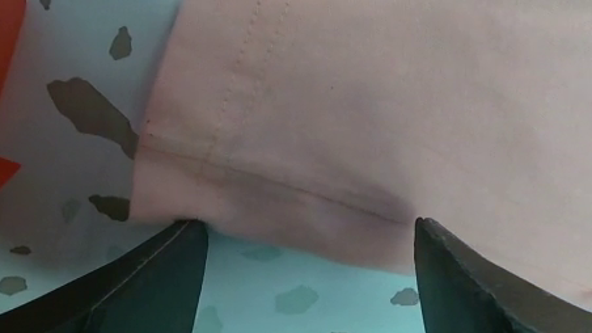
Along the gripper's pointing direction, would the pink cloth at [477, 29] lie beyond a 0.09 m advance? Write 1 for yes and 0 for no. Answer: 0
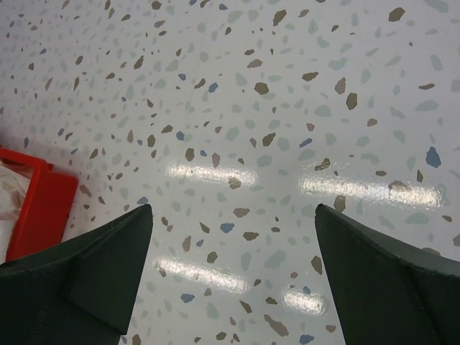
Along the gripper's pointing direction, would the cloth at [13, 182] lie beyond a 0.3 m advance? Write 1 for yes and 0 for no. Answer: 0
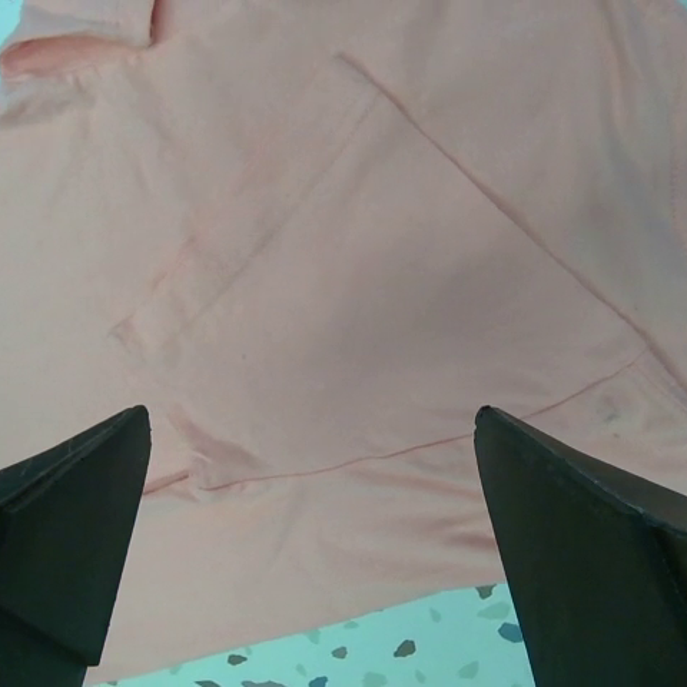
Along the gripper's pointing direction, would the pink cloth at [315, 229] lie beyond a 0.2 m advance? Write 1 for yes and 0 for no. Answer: 0
